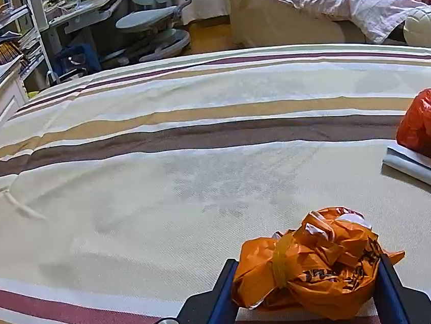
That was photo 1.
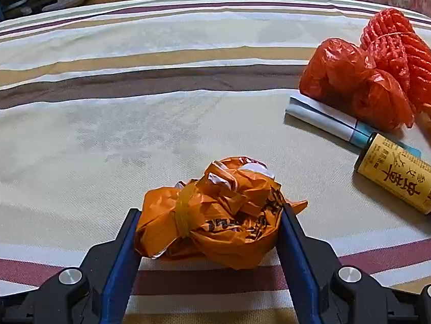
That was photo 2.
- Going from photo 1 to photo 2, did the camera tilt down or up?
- down
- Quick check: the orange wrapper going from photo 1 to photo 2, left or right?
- left
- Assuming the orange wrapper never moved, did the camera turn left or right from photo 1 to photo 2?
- right
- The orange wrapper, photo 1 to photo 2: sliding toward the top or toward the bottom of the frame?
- toward the top
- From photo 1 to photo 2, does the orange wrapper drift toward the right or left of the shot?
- left
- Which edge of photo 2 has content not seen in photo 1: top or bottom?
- bottom
